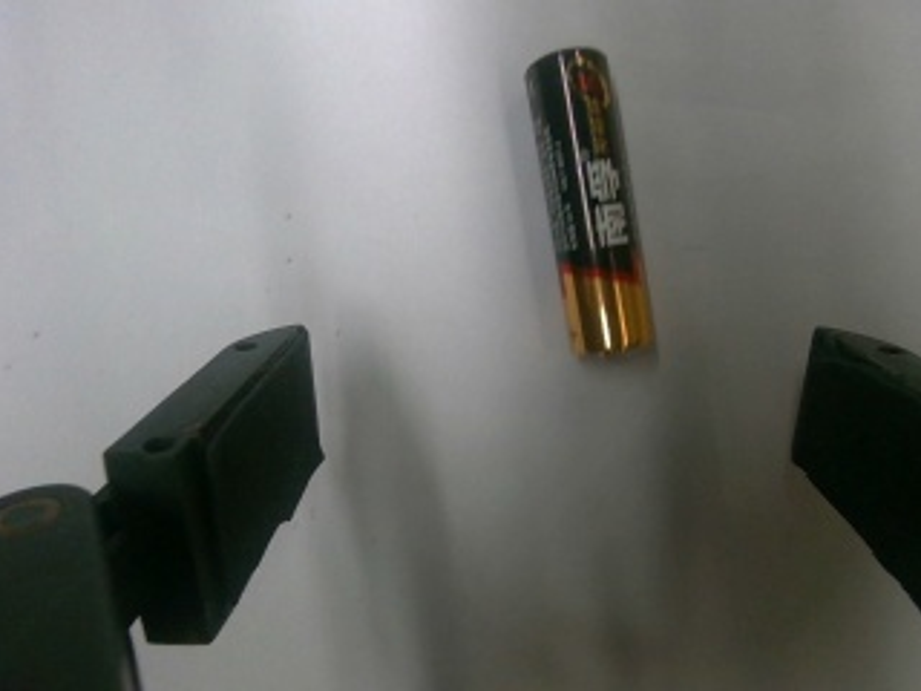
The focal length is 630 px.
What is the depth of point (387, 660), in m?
0.118
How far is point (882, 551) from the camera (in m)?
0.080
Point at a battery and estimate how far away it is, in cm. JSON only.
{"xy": [571, 93], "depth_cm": 9.9}
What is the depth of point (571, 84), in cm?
9.9
